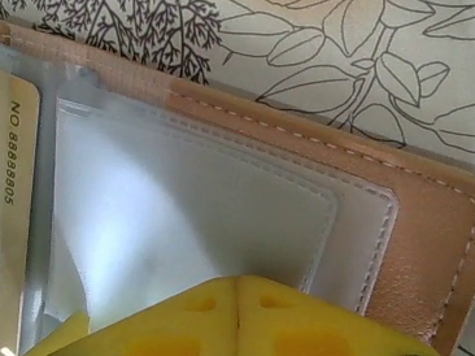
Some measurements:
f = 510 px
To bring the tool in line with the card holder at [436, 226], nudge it right.
